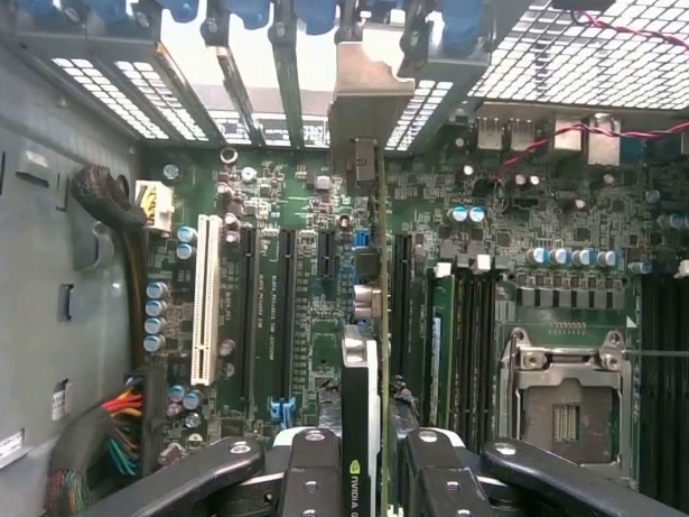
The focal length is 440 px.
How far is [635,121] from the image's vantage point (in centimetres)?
22.8

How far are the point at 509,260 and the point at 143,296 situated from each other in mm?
198

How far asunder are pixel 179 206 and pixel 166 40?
11.3 centimetres

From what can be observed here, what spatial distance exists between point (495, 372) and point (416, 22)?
180mm

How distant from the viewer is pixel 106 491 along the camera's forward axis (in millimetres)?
194

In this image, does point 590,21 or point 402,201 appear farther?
point 402,201

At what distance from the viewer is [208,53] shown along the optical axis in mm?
142

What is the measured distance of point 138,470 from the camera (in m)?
0.203

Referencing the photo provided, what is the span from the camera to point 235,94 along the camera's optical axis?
0.561 feet

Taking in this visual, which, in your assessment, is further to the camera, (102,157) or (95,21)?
(102,157)

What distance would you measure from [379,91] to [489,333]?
15.4cm

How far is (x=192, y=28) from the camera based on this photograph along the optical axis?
13.5 centimetres

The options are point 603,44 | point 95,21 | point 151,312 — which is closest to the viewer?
point 95,21

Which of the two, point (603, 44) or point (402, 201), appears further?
point (402, 201)

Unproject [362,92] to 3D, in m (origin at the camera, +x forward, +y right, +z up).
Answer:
(0.136, 0.006, 0.051)

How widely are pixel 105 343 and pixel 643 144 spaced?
303mm

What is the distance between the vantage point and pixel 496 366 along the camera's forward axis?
0.240m

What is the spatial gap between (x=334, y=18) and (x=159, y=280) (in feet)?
0.534

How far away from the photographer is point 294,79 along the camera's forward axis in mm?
157

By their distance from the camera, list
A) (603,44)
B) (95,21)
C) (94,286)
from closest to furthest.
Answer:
1. (95,21)
2. (603,44)
3. (94,286)

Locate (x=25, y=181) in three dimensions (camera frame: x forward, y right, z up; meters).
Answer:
(0.148, -0.108, 0.026)

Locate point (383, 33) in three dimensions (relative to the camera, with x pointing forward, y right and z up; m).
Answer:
(0.137, 0.012, 0.070)

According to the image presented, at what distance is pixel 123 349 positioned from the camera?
222 millimetres
